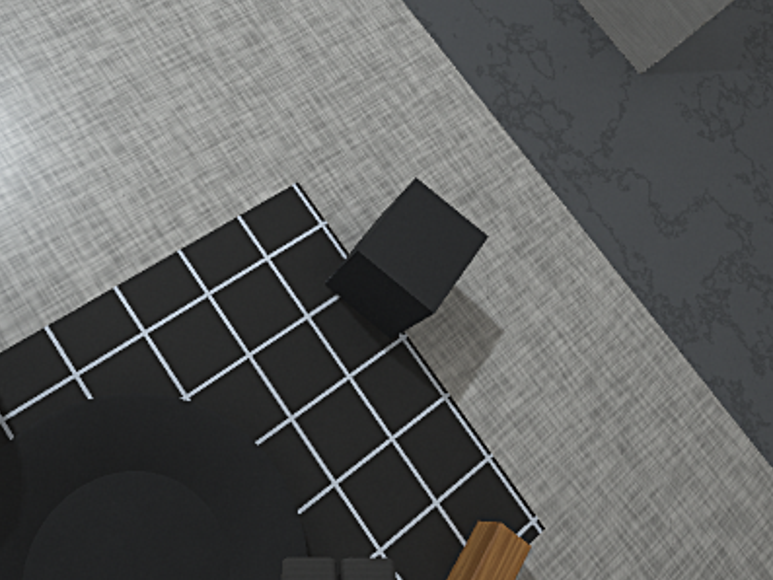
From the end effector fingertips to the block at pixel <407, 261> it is 26.2cm.
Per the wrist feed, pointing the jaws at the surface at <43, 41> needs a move up.
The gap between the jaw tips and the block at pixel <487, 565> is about 28.2cm.
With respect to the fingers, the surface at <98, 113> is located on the left.
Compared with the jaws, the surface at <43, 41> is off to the left.
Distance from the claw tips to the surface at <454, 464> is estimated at 30.7cm.
